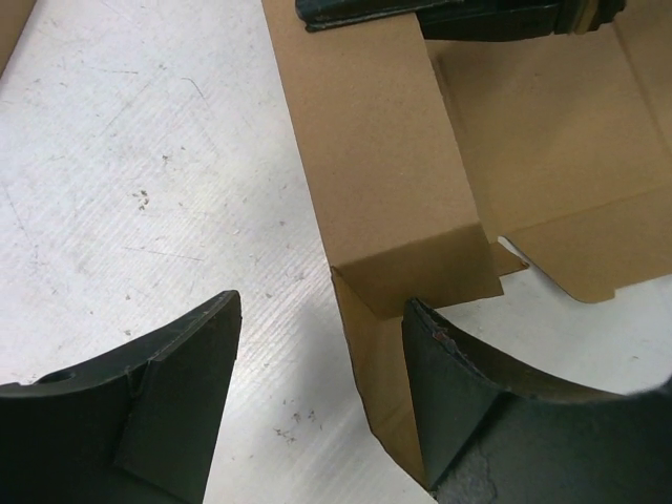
> distance from camera to the spot at pixel (541, 273) (inches)?
about 8.2 in
> Say the depth of the spot at pixel (345, 188). Report lengths in inches.
about 5.1 in
> Is the spot at pixel (167, 34) nearer the camera than the spot at pixel (419, 145) is?
no
> Find the distance between the spot at pixel (109, 116) and the camera. Report lengths in inches.
about 9.6 in
> Does the spot at pixel (536, 127) fall at a range of less than 5 in from the camera?
no
> How far away does the spot at pixel (496, 111) sit from the point where this was shot (inches)?
about 8.7 in
